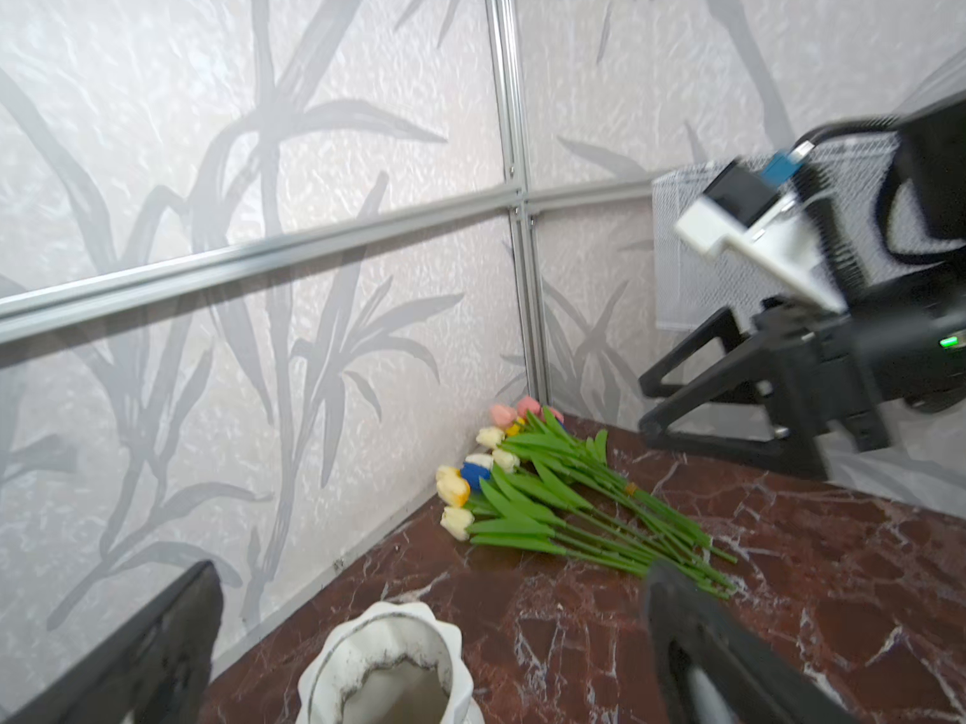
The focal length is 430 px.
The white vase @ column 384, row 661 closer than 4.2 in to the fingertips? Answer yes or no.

no

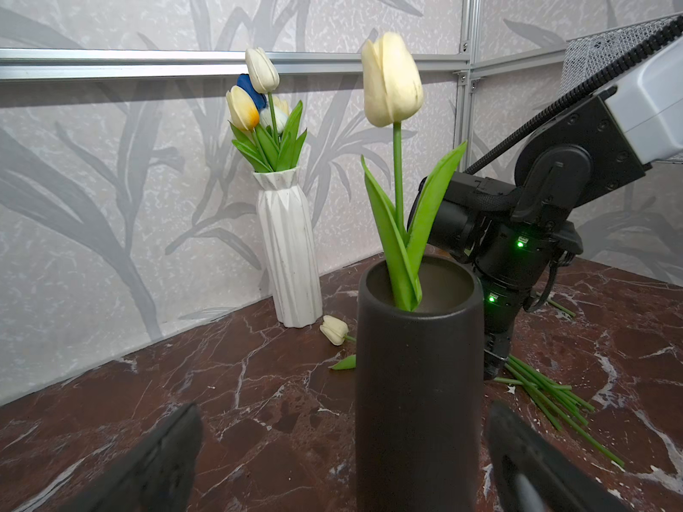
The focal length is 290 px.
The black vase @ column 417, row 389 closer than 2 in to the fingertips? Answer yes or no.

no

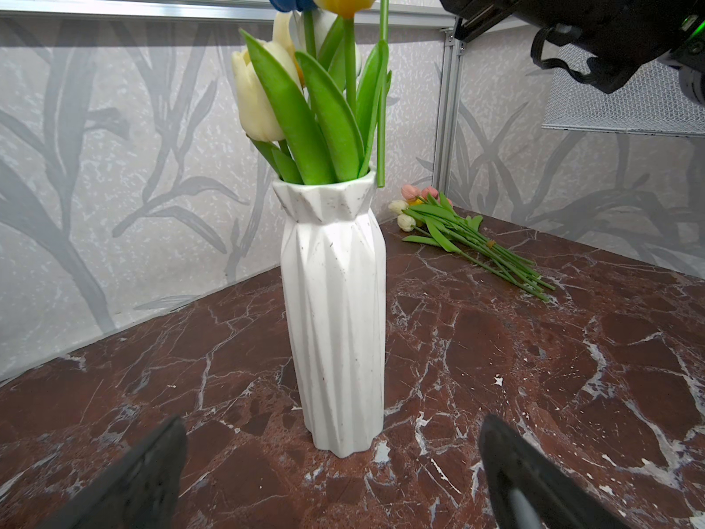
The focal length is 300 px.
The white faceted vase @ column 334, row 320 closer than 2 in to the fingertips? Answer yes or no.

no

